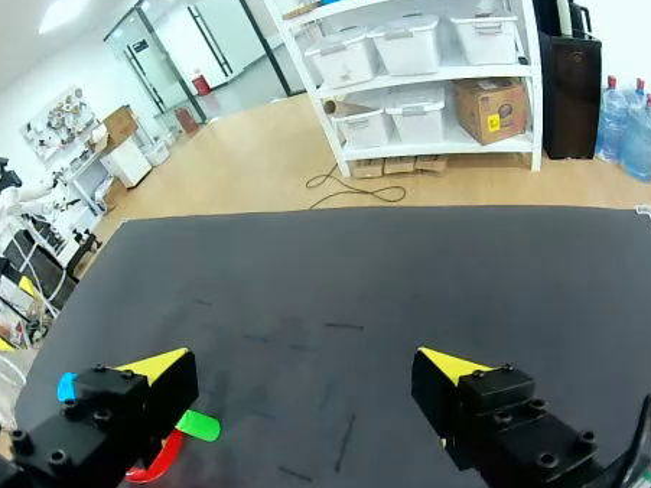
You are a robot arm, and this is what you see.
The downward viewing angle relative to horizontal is 42°.
